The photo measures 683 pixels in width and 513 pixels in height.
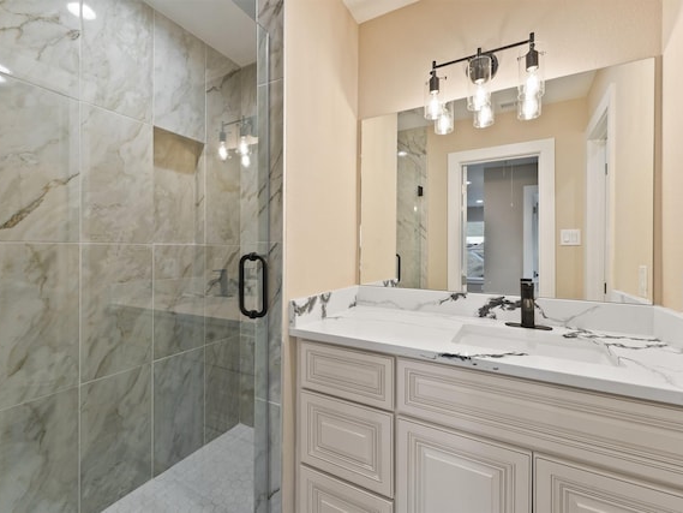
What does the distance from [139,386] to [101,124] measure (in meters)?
1.17

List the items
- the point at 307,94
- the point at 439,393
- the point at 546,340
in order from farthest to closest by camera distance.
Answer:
the point at 307,94
the point at 546,340
the point at 439,393

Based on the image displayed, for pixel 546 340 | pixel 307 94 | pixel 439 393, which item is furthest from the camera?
pixel 307 94

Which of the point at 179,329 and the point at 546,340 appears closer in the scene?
the point at 546,340

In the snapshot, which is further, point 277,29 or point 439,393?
point 277,29

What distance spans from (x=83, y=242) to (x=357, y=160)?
4.34 feet

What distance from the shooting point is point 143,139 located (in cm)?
144

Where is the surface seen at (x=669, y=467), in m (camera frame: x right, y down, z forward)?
(0.72, 0.46, 0.68)

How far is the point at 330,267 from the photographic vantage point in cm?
152

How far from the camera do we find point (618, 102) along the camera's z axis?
3.97 ft

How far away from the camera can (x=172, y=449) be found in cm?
146

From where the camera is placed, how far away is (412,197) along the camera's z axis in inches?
66.8

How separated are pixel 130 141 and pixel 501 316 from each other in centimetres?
181

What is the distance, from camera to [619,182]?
121cm

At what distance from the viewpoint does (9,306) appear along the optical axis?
1.17 m

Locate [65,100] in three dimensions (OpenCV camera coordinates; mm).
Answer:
(-1100, -623, 1291)

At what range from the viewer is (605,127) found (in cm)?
125

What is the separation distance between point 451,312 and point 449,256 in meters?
0.28

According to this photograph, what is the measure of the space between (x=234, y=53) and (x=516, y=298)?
159cm

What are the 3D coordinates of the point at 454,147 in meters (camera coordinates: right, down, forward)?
(0.56, -0.54, 1.56)

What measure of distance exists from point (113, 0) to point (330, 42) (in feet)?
3.03

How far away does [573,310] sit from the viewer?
49.4 inches
